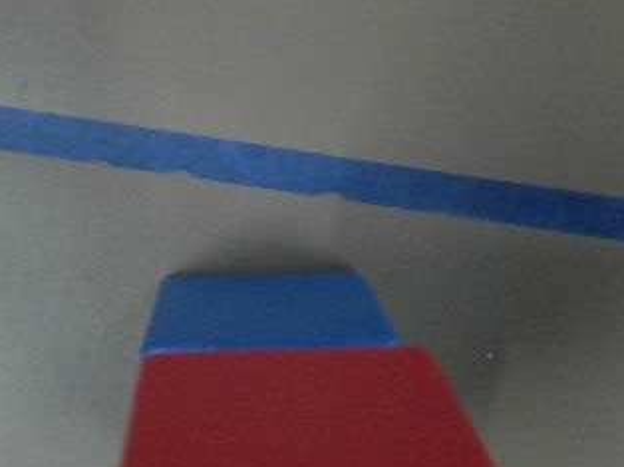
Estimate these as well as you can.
Q: Check whether the distance from the camera to the blue block @ (269, 312) exceeds 40 cm.
A: no
Q: Estimate the distance from the camera to pixel (477, 54). In centimetres, please.
A: 21.2
Q: Work out how far pixel (430, 32) is from the camera's viewpoint. In centimetres, please.
A: 21.0
Q: I want to know how far pixel (372, 52) is from the camera. In centimetres, please.
A: 21.0
Q: How far is pixel (211, 219) from me, looking through this camera, in centimetres?
A: 21.5
Q: distance camera pixel (233, 112)
In centimetres, please.
A: 21.0
Q: In this image, is pixel (454, 245) over 15 cm away from the camera?
A: yes
